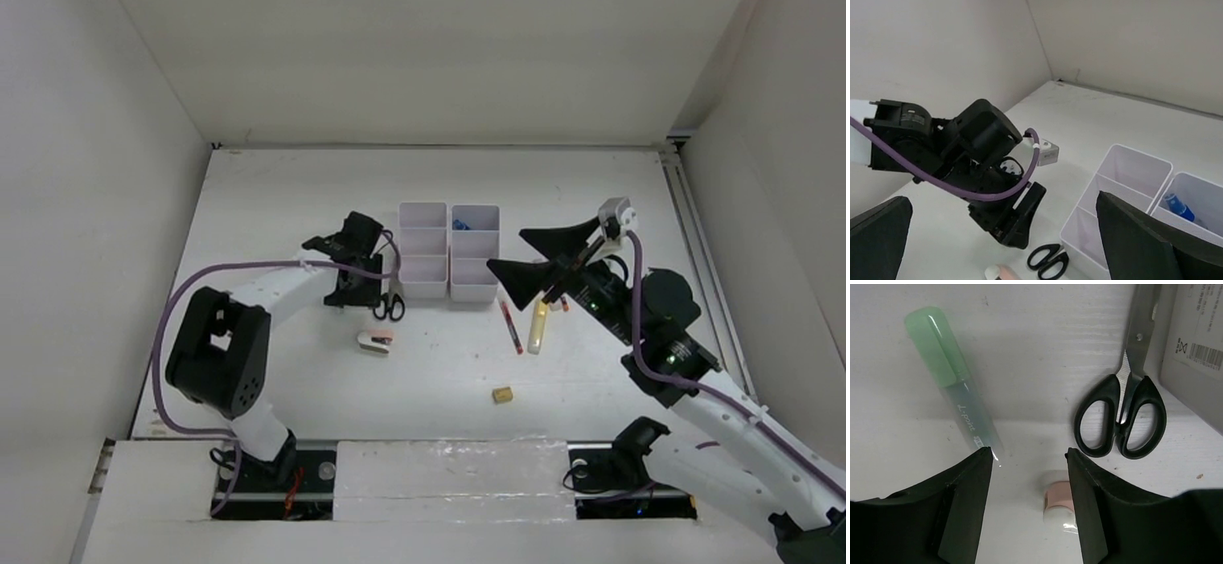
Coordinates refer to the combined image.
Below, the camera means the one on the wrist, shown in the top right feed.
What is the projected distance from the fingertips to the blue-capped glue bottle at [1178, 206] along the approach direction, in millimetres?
120
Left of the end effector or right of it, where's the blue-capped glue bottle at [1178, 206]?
right
